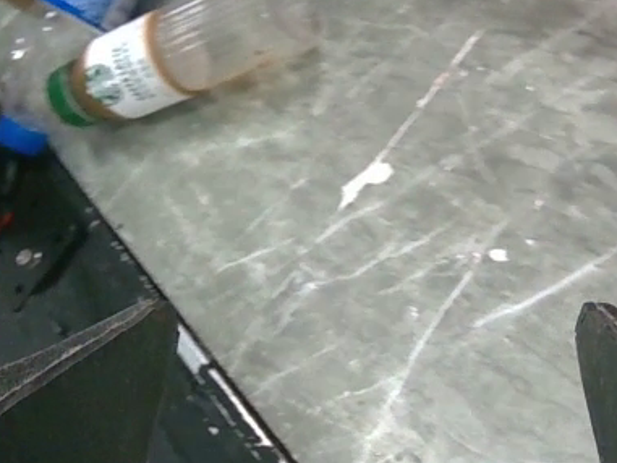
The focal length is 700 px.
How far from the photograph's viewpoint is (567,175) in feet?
0.975

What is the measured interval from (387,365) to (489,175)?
99 millimetres

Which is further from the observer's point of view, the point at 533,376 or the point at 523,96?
the point at 523,96

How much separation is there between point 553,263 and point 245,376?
165 millimetres

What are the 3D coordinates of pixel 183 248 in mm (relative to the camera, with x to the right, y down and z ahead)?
(-69, 10, 413)

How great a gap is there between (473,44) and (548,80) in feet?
0.152

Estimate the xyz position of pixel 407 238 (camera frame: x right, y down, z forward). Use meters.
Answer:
(0.048, 0.003, 0.333)

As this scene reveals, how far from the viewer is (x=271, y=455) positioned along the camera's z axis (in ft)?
1.114

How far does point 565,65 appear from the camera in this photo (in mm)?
313

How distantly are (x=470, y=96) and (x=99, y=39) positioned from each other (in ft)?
0.735

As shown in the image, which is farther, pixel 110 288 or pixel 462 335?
pixel 110 288

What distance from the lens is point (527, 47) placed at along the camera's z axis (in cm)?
32.7

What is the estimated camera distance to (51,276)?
0.461m

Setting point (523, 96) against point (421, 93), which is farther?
point (421, 93)

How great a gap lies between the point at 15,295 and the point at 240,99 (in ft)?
0.628

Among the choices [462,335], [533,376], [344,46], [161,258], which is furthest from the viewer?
[161,258]

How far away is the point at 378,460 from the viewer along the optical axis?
1.013 ft

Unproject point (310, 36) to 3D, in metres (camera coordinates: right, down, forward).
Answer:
(0.002, -0.109, 0.396)

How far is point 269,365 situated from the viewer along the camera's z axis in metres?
0.356

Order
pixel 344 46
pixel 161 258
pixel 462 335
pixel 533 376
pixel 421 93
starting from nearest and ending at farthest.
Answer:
pixel 533 376, pixel 462 335, pixel 421 93, pixel 344 46, pixel 161 258

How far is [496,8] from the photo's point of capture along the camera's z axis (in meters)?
0.343

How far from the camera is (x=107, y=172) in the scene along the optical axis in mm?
471

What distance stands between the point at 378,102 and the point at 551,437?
188 millimetres
